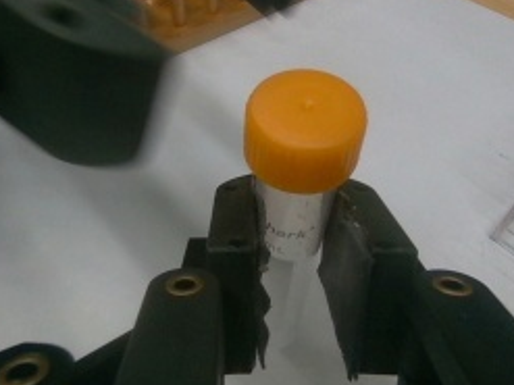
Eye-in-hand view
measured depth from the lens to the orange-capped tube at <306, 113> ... 0.062 metres
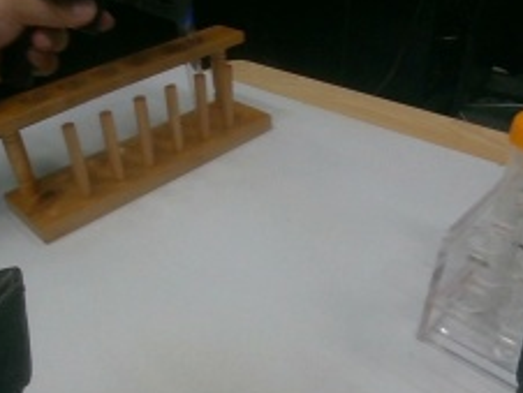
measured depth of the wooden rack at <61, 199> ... 0.387 metres
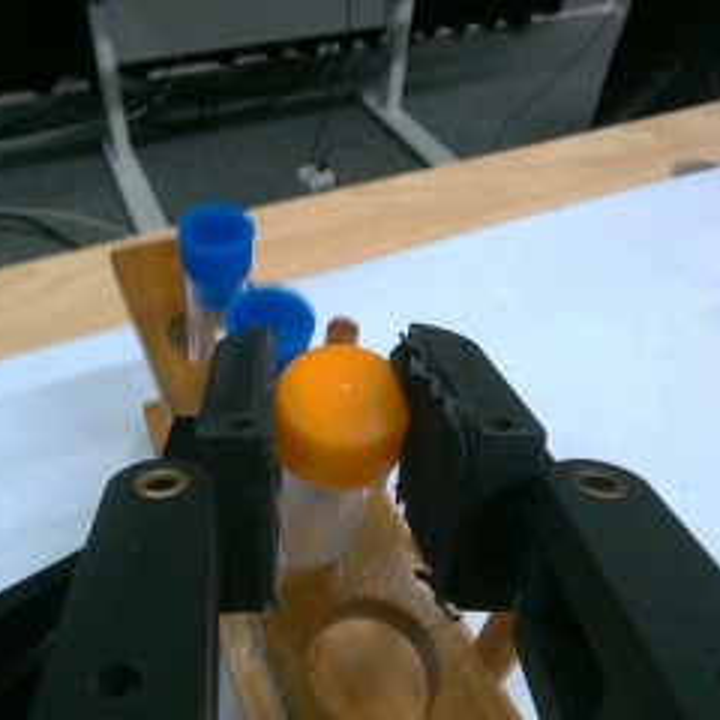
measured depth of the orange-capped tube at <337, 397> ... 0.091 metres
